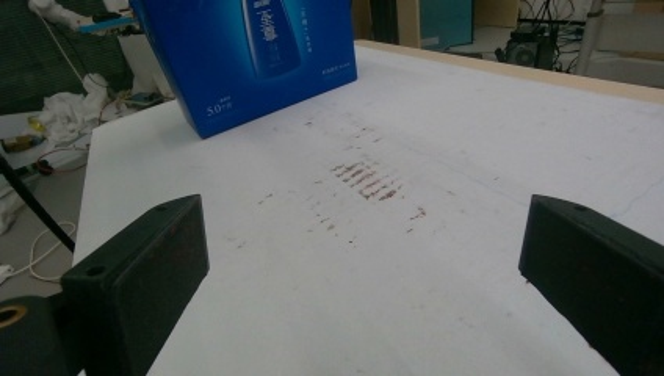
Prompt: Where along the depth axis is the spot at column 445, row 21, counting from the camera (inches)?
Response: 110.8

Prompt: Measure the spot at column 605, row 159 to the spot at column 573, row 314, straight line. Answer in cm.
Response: 24.7

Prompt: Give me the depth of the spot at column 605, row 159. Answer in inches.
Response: 10.3

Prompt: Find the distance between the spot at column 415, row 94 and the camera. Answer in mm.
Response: 432

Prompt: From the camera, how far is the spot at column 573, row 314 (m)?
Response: 0.078

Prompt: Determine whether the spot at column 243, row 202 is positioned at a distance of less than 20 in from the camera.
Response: Yep

